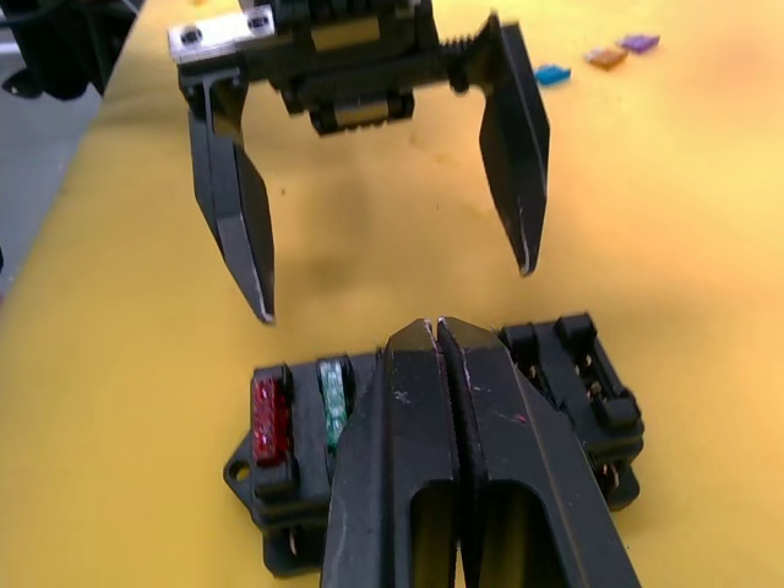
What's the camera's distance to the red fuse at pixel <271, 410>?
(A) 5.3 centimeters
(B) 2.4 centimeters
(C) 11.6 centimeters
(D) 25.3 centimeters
(C)
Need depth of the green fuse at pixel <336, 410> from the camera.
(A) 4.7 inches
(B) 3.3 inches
(A)
